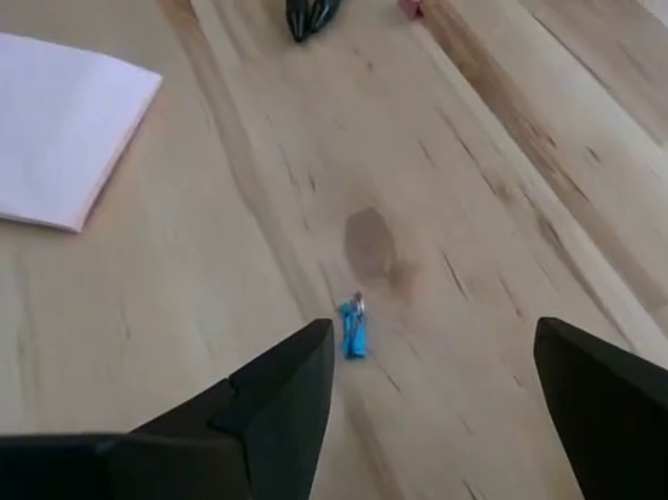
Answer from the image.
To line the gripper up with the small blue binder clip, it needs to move 0.024 meters to the left.
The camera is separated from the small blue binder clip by 0.142 meters.
